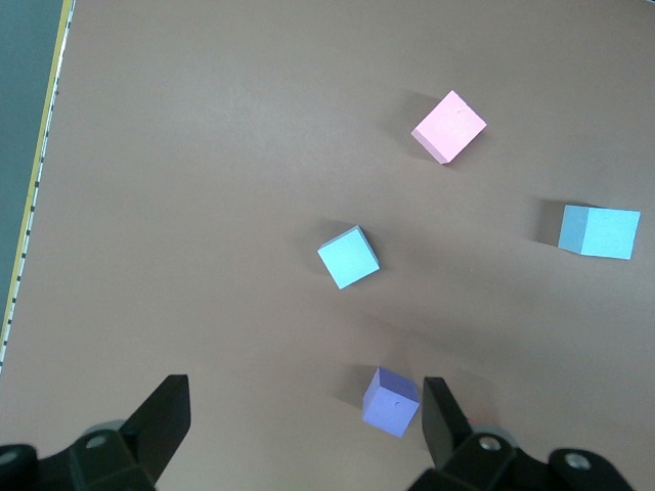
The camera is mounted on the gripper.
Query: Suppose the camera were aimed squarely at the pink block @ column 448, row 128. Which way, right or left, should it pan to center the light blue block @ column 349, row 258?
Result: left
Query: If this photo were rotated a quarter turn clockwise, would the pink block @ column 448, row 128 end up below or above the light blue block @ column 349, row 258?
Result: below
